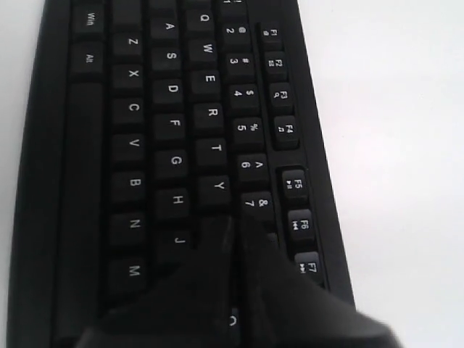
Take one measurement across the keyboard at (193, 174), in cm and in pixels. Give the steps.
Real size: about 14.5 cm
Edge pixels: (19, 174), (328, 174)
Apparent size = 328 - 19 = 309 px
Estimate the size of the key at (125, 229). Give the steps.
Real size: about 1.5 cm
Edge pixels: (109, 229), (146, 229)
Apparent size = 146 - 109 = 37 px
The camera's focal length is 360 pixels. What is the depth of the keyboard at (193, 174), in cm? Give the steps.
Distance = focal length * real size / apparent size = 360 * 14.5 / 309 = 16.9 cm
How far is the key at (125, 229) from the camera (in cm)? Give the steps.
Distance = focal length * real size / apparent size = 360 * 1.5 / 37 = 14.6 cm
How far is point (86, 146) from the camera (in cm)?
16.5
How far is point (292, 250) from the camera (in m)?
0.158
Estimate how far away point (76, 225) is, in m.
0.154
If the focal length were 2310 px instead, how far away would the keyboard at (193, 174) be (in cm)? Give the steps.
Distance = focal length * real size / apparent size = 2310 * 14.5 / 309 = 108.4 cm
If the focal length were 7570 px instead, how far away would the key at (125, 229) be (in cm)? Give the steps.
Distance = focal length * real size / apparent size = 7570 * 1.5 / 37 = 306.9 cm
